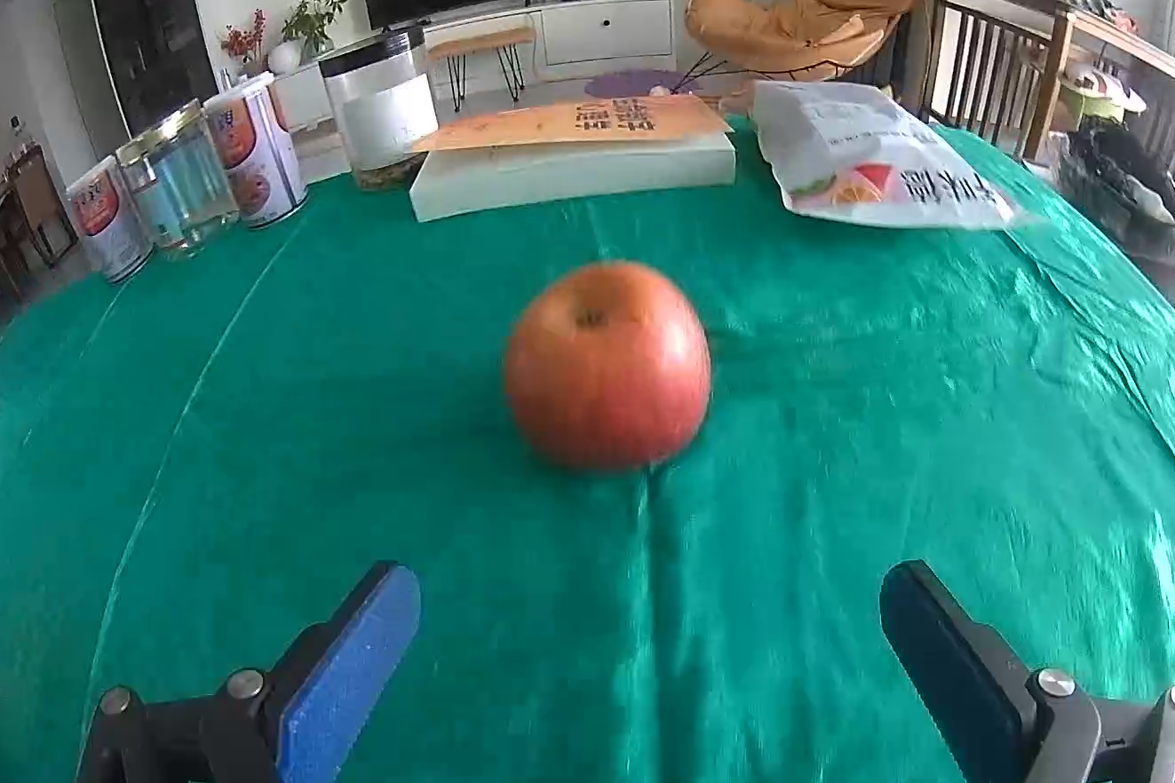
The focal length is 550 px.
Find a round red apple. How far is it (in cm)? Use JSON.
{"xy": [607, 367], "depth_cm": 14.9}
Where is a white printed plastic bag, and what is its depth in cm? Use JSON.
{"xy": [879, 159], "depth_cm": 26.7}
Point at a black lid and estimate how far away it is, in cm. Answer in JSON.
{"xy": [372, 50], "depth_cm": 28.6}
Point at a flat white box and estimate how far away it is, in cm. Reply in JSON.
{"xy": [576, 170], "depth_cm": 30.7}
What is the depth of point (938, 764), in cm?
11.1
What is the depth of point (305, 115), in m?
2.092
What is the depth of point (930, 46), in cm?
154.8
